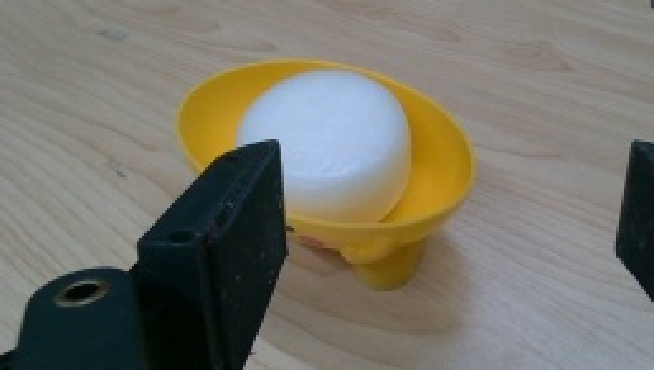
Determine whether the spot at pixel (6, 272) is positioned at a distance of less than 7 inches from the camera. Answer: No
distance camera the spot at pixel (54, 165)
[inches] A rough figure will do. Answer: It's about 12 inches away.
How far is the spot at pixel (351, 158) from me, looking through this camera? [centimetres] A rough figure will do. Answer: It's 19 centimetres away.
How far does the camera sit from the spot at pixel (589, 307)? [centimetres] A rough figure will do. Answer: 21 centimetres or so.
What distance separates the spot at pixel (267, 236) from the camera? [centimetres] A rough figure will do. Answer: Somewhere near 9 centimetres.
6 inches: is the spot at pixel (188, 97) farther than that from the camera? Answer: Yes
